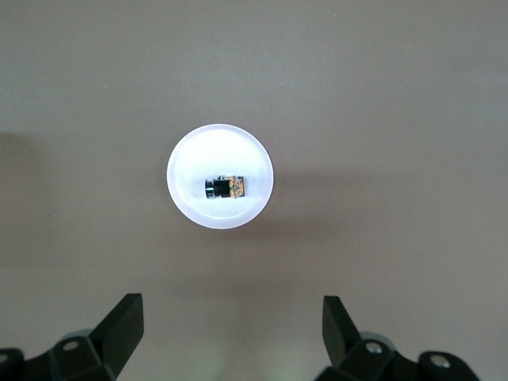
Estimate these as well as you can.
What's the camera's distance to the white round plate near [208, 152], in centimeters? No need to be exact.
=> Along the camera's viewing axis, the white round plate near [208, 152] is 54 centimetres out.
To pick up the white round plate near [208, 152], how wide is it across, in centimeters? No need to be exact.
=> The estimated width of the white round plate near [208, 152] is 18 centimetres.
